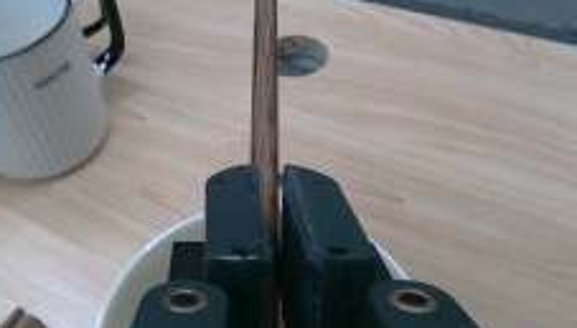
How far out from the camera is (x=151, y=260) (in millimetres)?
219

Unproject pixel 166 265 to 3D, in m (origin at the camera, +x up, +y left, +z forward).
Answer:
(-0.042, 0.051, 0.223)

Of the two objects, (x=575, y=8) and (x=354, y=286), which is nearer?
(x=354, y=286)

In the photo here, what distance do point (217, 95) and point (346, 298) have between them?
1.050 ft

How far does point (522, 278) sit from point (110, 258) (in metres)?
0.214

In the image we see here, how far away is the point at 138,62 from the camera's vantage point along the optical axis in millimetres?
412

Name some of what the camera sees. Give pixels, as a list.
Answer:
- brown chopstick (265, 26)
- small white bowl (128, 293)

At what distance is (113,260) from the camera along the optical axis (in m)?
0.294

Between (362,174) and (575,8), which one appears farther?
(575,8)

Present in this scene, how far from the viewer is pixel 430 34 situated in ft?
1.397

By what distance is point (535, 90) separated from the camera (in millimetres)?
382

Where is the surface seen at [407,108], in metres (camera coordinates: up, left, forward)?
(0.036, -0.076, 0.372)

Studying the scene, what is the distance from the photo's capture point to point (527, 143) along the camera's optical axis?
35.0cm

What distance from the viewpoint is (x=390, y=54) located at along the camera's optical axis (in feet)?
1.346

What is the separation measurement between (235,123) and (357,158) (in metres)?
0.083

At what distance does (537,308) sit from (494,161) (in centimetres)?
9.5

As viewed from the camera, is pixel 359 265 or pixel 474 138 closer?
pixel 359 265

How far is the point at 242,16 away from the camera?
1.472ft
